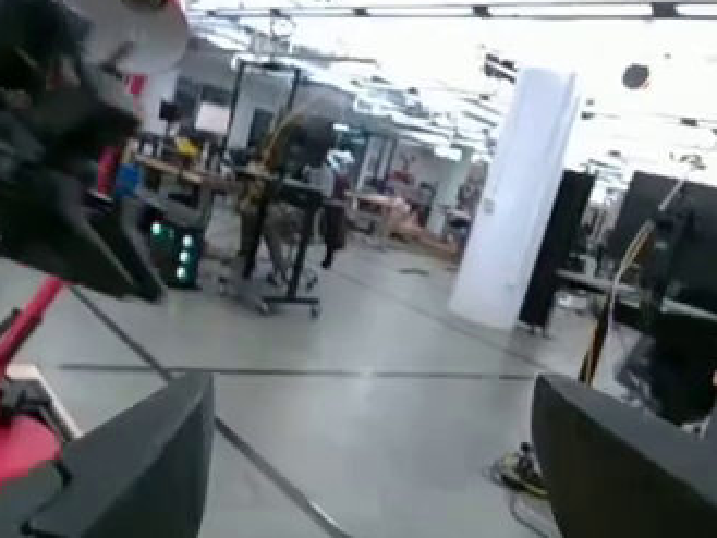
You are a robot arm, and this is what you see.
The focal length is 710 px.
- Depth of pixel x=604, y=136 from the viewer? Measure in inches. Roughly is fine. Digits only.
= 227
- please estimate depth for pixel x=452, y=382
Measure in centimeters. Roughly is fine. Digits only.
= 480
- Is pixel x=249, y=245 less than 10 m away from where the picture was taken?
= Yes
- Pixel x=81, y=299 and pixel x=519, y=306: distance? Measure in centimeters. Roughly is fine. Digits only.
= 350
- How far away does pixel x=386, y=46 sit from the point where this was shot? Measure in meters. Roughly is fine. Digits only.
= 5.86
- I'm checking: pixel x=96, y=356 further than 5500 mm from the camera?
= No
